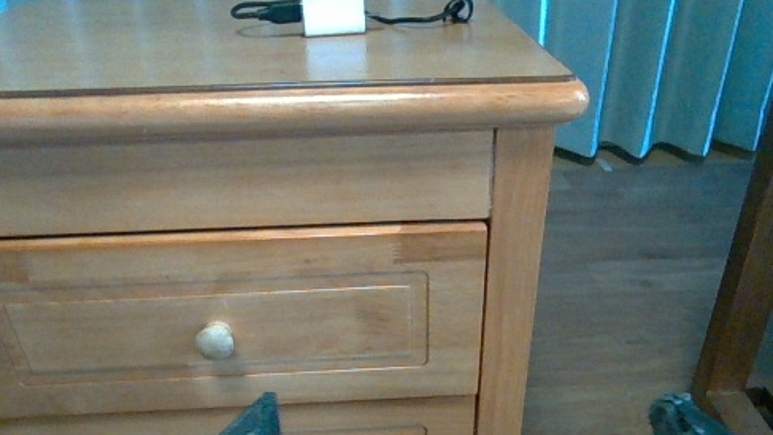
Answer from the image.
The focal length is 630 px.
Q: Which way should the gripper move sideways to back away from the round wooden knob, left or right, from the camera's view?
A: right
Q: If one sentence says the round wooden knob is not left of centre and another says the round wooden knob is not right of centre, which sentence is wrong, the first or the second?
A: the first
